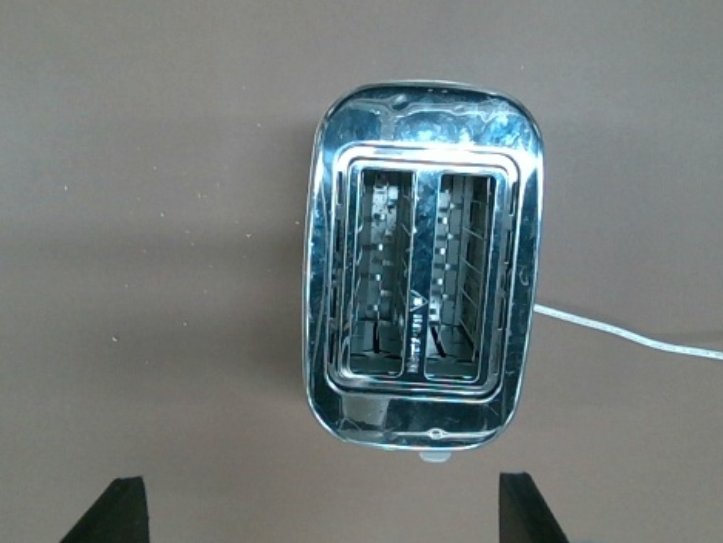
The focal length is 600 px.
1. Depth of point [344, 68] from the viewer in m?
0.547 m.
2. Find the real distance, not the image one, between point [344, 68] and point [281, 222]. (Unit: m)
0.155 m.
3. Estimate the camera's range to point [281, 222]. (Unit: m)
0.570 m.
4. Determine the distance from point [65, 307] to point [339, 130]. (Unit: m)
0.371 m.
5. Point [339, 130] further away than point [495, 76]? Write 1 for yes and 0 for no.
0
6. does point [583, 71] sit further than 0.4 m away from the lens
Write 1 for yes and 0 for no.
1
